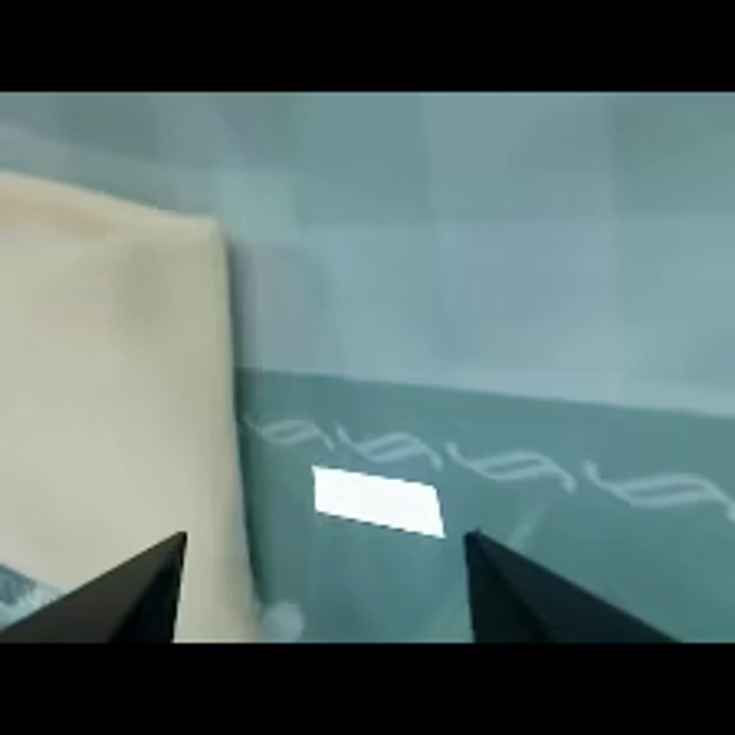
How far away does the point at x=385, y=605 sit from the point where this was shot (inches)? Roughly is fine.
10
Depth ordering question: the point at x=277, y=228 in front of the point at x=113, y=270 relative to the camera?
Yes.
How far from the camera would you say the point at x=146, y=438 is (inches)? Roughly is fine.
10
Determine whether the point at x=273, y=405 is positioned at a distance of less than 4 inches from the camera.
No.
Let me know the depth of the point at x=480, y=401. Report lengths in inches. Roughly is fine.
8
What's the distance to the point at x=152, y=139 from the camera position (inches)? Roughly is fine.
8
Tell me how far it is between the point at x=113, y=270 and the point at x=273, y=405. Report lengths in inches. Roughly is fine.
3
